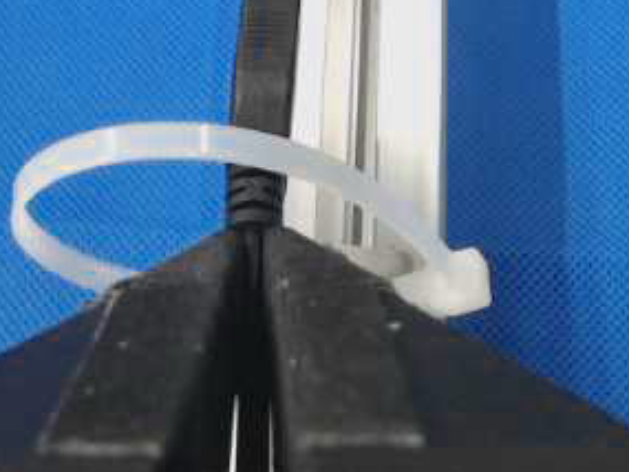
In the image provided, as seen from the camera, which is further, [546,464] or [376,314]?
[376,314]

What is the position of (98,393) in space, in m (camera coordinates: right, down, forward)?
(-0.014, 0.010, 0.093)

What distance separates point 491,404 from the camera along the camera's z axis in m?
0.091

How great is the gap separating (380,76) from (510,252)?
0.039 m

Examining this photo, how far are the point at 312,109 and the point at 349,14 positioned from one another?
0.80 inches

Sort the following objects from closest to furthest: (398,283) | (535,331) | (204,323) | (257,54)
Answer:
(204,323) → (257,54) → (398,283) → (535,331)

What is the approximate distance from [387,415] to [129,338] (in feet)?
0.087

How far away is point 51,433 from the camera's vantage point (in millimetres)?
84

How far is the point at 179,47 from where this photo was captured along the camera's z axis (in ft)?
0.849

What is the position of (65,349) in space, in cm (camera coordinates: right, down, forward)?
(-1.8, 0.8, 10.4)

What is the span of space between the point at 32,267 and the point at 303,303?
12.9 centimetres

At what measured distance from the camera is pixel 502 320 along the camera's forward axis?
23.4cm

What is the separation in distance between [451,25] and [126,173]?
0.065 m

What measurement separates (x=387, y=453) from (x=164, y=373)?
2.3 cm

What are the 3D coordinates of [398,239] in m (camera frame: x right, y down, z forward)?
(0.012, 0.000, 0.207)

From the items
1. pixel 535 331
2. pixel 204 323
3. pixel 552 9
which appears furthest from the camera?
pixel 552 9

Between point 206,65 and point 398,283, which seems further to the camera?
point 206,65

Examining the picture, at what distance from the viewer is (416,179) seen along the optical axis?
0.704ft

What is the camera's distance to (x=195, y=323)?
111mm

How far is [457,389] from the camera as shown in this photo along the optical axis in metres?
0.095

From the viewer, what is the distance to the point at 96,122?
25.1 centimetres

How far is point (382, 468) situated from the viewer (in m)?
0.079

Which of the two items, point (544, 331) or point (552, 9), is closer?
point (544, 331)
